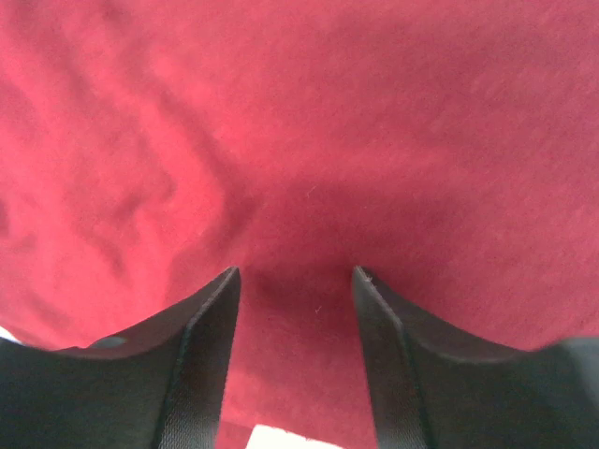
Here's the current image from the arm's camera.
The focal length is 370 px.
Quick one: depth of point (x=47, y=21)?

15.7 centimetres.

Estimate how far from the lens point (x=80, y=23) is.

15.1 centimetres.

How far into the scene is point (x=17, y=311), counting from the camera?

23.2 centimetres.

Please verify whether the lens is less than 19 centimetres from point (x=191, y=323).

Yes.

